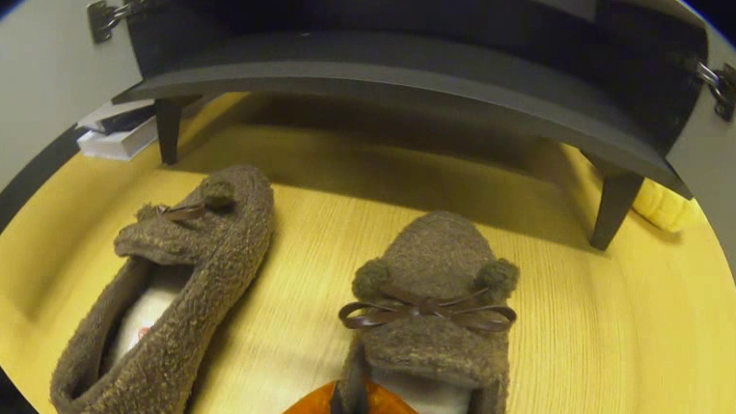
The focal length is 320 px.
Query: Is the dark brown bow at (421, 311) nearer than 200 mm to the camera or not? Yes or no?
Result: yes
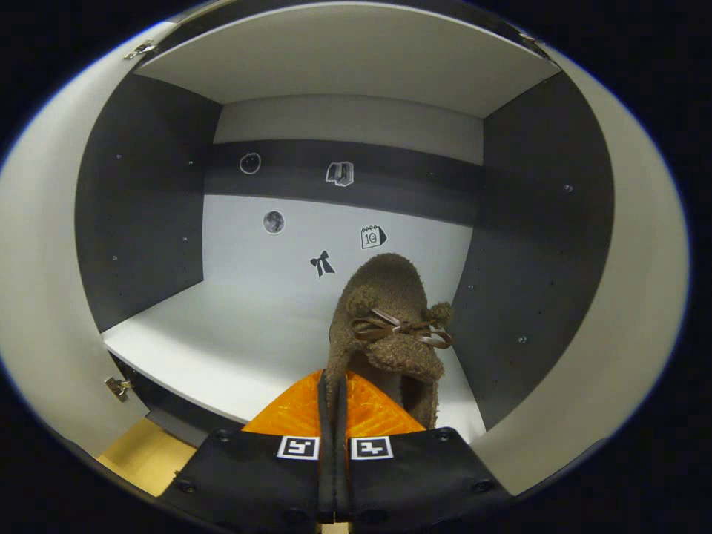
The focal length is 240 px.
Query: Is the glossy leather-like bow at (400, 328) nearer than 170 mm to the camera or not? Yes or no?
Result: yes
